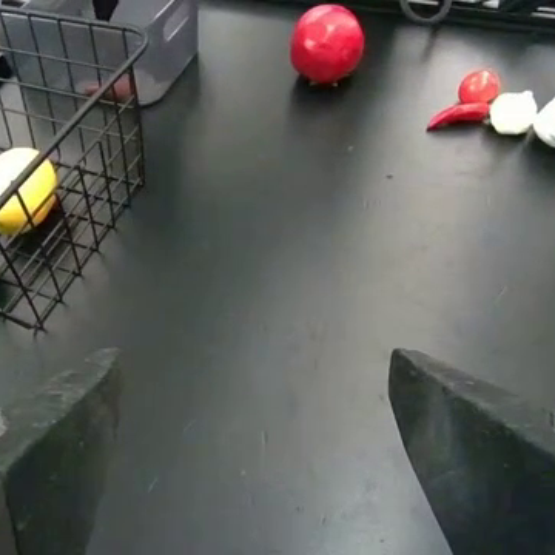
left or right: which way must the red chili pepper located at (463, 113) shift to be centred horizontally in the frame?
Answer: left
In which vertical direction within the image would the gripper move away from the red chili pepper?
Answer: down
